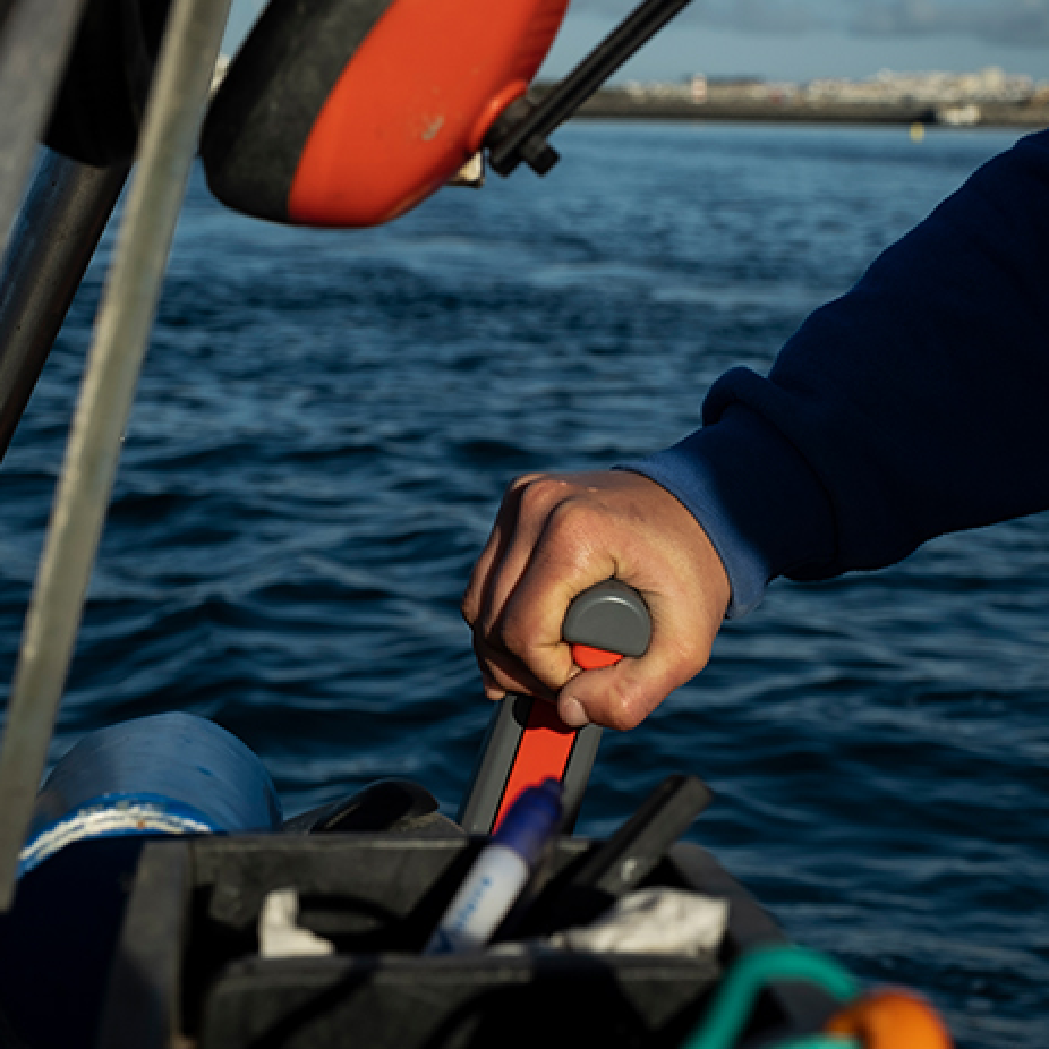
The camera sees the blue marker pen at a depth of 108.8 centimetres.
